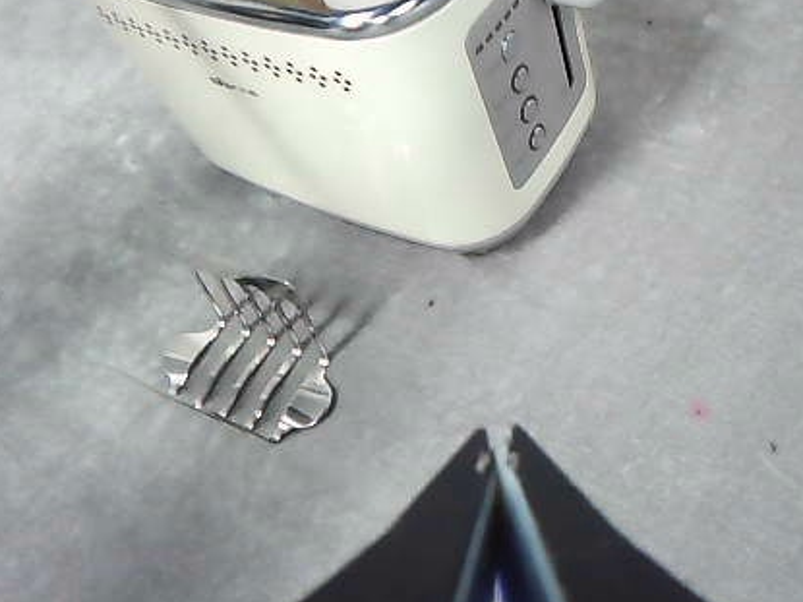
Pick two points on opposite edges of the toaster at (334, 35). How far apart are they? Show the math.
Physical size ~ 24.1 cm
Edge pixels: (115, 35), (583, 35)
Size in pixels = 583 - 115 = 468 px
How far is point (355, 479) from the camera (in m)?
0.434
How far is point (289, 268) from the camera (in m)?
0.517
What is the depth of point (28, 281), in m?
0.559
